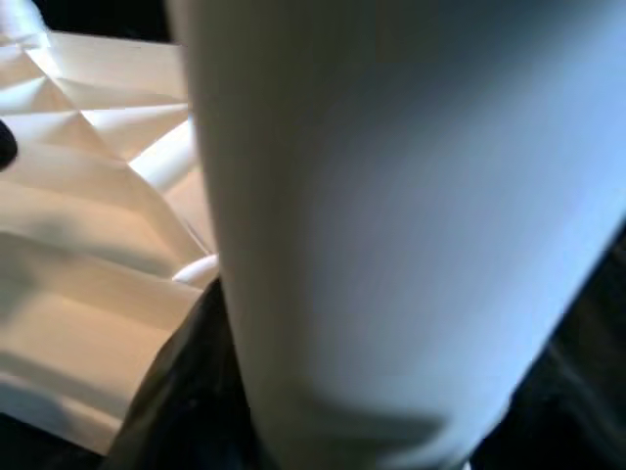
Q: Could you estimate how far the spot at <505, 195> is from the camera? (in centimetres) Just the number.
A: 4.8
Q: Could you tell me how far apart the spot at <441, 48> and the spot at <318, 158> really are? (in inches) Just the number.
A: 0.7
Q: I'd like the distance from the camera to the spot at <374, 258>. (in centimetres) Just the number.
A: 5.3
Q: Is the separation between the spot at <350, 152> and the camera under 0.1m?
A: Yes
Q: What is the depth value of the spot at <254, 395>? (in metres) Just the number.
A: 0.061
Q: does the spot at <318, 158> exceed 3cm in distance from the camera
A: Yes
